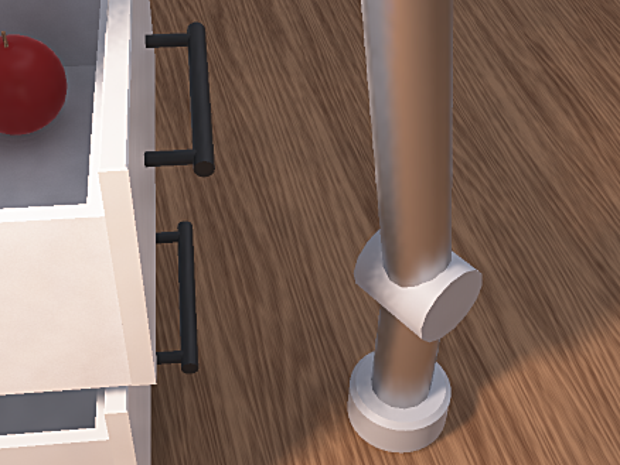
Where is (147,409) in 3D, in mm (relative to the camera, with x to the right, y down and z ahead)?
(-107, 117, 654)

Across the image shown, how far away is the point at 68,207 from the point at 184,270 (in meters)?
0.256

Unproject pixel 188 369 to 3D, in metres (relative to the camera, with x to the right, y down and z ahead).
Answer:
(-0.075, 0.085, 0.617)

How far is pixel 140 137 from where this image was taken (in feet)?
1.582

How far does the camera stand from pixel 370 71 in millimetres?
458

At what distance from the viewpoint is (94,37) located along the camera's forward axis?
2.169ft

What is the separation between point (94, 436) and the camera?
0.529 meters

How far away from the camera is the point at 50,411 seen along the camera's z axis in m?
0.676

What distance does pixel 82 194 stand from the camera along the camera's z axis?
1.926 feet

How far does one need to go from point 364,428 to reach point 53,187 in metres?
0.265

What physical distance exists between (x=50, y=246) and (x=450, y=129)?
20.2 cm

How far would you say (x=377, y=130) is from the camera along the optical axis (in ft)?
1.595

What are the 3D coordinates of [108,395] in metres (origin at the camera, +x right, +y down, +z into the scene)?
(-0.105, 0.084, 0.514)

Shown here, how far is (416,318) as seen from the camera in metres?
0.578

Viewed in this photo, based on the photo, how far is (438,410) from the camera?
67.0 cm
